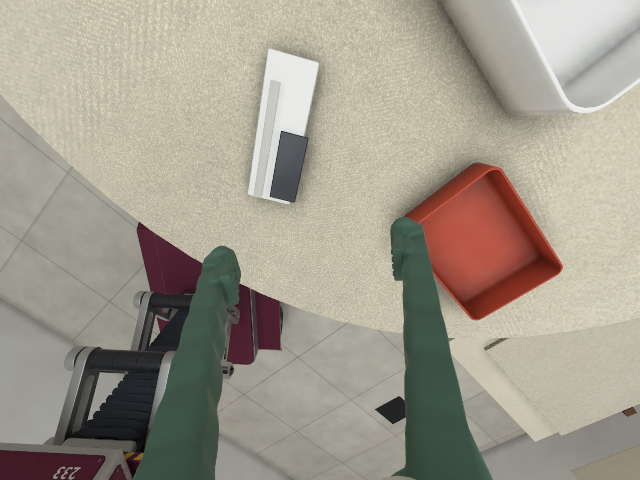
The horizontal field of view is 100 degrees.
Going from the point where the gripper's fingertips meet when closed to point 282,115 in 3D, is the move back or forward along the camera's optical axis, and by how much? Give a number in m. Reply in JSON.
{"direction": "forward", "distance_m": 0.131}

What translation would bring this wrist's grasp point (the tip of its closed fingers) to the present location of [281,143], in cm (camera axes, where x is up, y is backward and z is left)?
(11.8, -14.0, 4.1)

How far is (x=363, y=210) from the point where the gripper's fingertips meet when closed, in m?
0.207

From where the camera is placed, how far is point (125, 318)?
4.598 ft

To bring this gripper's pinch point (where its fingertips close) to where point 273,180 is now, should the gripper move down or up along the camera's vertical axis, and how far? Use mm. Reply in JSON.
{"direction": "up", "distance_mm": 79}

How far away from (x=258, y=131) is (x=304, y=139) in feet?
0.177

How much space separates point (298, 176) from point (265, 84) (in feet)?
0.340

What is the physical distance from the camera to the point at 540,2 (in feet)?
0.888

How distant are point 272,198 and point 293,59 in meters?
0.153

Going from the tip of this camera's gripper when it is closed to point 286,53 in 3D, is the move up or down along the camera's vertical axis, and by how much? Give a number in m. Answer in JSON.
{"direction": "up", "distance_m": 0.200}

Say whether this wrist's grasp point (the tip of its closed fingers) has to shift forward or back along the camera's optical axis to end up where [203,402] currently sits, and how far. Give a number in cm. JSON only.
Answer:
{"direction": "back", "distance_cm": 10.3}

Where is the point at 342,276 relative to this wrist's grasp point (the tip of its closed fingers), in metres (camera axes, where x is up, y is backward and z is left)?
(-0.049, -0.233, -0.038)

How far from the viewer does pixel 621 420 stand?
1.456 meters

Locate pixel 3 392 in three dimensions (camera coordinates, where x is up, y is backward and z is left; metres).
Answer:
(-0.666, -1.176, 1.382)

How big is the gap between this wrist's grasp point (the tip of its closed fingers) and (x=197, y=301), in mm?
77

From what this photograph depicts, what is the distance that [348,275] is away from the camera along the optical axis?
1.330 feet

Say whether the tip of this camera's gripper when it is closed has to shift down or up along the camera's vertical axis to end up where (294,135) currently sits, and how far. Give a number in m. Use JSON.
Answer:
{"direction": "up", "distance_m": 0.126}

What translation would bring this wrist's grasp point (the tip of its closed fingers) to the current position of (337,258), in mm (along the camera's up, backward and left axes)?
(-21, -221, -30)

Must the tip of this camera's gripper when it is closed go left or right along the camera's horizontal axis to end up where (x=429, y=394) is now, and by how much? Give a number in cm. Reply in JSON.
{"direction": "right", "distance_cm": 2.9}

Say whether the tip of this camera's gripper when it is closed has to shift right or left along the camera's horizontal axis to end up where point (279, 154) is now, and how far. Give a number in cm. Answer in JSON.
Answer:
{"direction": "left", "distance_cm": 4.4}
